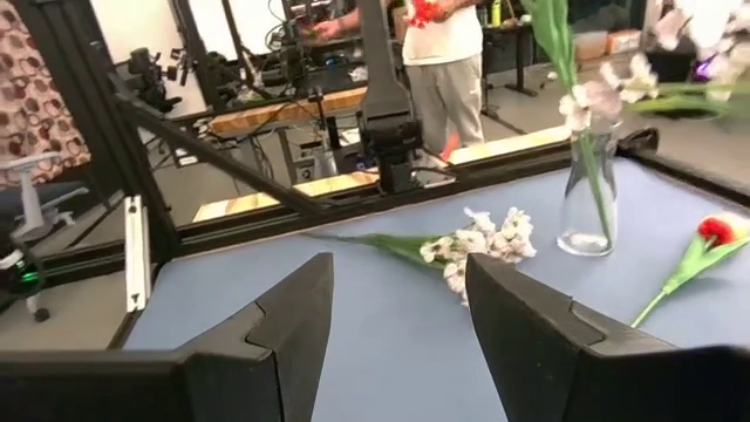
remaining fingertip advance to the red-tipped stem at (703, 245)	10 in.
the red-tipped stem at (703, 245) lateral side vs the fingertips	Right.
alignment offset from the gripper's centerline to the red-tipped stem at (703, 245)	Right: 13 in / down: 4 in.
